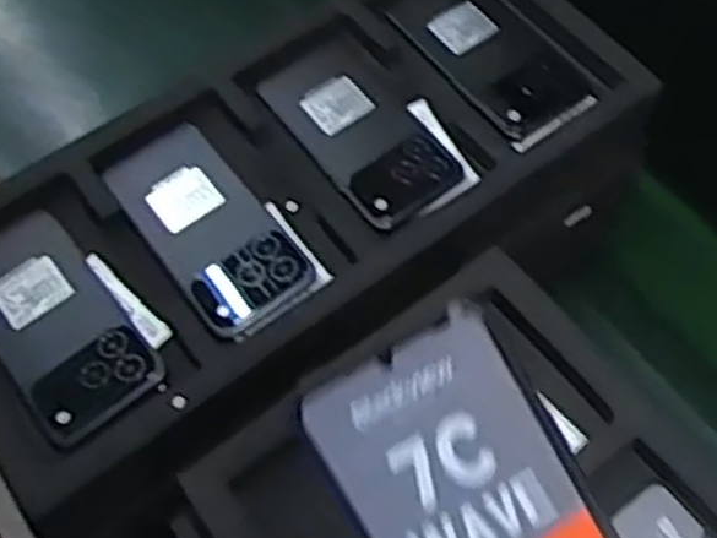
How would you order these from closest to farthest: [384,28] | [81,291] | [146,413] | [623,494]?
1. [623,494]
2. [146,413]
3. [81,291]
4. [384,28]

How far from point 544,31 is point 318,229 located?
0.226 meters

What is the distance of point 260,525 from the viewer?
53.9 cm

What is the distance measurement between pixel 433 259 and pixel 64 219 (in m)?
0.251

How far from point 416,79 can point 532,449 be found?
0.407 m

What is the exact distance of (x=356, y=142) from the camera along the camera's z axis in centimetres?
68.0

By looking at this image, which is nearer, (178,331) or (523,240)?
(178,331)

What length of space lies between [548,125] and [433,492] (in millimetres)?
392

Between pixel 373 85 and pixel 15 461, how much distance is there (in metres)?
0.339

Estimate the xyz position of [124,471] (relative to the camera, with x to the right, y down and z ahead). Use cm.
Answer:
(-13.3, 11.5, 57.4)

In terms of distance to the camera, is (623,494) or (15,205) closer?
(623,494)

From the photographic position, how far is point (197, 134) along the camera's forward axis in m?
0.697

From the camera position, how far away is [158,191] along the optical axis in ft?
2.190

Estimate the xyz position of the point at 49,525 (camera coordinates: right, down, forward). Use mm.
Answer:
(-170, 141, 563)

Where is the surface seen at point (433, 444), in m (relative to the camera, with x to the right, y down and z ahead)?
(0.026, 0.060, 0.338)

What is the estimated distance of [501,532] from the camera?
34.2 cm

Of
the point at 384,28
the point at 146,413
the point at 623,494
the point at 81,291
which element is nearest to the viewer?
the point at 623,494

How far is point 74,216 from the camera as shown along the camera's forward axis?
0.664 metres

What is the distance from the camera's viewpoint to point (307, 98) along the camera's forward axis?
697mm

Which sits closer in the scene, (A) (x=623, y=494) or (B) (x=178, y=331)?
(A) (x=623, y=494)

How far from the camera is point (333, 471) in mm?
342

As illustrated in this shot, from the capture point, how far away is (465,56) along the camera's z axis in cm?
70.8

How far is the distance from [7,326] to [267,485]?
8.38 inches
